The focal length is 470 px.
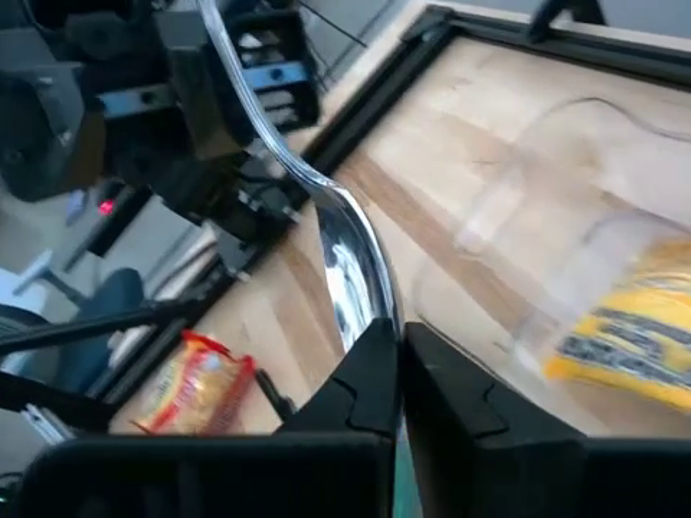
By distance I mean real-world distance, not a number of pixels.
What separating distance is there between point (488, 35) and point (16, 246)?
13.853 ft

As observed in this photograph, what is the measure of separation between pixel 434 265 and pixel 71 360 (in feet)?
5.561

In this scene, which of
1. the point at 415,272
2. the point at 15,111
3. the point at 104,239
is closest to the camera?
the point at 15,111

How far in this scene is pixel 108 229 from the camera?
101.5 centimetres

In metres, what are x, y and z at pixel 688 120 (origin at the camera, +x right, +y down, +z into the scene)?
(0.256, -0.103, 0.338)

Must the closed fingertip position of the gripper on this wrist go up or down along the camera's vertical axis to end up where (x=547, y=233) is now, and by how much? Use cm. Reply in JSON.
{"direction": "up", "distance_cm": 3.9}

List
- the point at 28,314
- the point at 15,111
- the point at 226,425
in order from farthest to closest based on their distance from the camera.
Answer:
the point at 28,314, the point at 226,425, the point at 15,111

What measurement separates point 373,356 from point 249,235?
0.563 m

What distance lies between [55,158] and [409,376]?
16.1cm

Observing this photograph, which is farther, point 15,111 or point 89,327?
point 89,327

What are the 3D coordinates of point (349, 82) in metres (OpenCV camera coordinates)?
(0.006, -0.269, 0.713)

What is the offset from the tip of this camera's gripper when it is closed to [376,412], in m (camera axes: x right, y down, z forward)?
(-0.009, 0.002, -0.045)

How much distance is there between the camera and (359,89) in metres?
0.656

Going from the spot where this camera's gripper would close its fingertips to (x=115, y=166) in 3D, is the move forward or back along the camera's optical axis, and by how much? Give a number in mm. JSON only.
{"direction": "forward", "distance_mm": 107}

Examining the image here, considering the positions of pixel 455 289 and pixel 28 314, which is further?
pixel 28 314

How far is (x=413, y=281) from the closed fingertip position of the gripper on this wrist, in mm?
334

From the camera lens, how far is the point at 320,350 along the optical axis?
1.565 ft

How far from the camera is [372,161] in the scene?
22.95 inches

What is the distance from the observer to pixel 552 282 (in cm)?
34.8

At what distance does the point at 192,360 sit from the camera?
0.529 metres

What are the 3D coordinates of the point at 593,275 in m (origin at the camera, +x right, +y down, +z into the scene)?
(0.178, 0.012, 0.328)

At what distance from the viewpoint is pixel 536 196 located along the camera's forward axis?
1.295 ft

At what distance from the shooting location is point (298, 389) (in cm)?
47.0

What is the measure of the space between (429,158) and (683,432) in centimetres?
34.6

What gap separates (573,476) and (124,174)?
227 mm

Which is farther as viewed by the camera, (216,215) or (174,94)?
(216,215)

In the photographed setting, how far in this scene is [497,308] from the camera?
36.7 cm
